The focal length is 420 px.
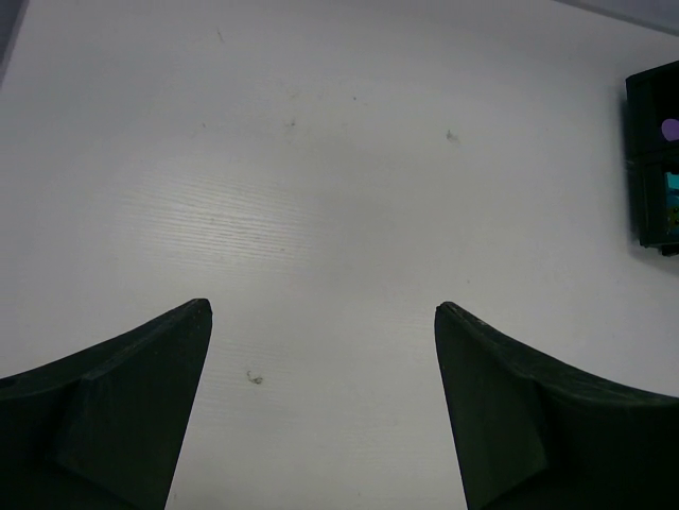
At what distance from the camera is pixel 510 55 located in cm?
55.2

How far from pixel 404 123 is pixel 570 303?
28.9cm

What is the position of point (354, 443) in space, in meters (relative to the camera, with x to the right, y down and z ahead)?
(0.019, 0.176, 0.401)

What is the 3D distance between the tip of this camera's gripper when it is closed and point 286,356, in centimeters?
27.0

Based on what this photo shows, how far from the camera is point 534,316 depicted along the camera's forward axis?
0.472 metres

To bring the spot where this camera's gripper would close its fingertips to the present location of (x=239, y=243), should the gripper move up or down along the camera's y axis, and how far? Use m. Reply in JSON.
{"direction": "up", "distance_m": 0.035}

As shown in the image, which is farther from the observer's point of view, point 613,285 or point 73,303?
point 613,285

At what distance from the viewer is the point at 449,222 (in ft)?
1.561

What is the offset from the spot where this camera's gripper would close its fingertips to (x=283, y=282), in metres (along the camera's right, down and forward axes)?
(-0.047, 0.004, 0.271)

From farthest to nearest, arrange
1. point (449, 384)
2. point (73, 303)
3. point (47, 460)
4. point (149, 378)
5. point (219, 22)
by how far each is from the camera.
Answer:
point (219, 22) > point (73, 303) > point (449, 384) > point (149, 378) > point (47, 460)

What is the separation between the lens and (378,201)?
0.463 metres

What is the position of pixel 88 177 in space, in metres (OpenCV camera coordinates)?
(-0.243, -0.082, 0.403)

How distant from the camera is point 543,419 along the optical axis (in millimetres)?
70

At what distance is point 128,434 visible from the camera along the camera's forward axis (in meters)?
0.092

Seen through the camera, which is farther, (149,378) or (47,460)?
(149,378)

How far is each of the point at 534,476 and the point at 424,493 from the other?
38.4 cm

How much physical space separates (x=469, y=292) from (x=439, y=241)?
65 mm

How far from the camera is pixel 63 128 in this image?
1.341ft

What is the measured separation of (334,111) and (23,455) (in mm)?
463

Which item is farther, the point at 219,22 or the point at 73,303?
the point at 219,22

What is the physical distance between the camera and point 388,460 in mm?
404

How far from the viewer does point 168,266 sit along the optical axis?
401 millimetres

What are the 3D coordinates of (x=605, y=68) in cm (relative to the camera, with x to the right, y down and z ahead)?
(38.5, -27.5, 58.4)

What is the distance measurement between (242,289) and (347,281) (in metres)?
0.108

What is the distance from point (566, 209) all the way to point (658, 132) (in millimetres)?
155

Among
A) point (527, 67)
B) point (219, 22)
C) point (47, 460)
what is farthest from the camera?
point (527, 67)

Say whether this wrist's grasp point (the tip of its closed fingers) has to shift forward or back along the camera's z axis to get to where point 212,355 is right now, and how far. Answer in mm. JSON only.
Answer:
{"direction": "forward", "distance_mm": 242}
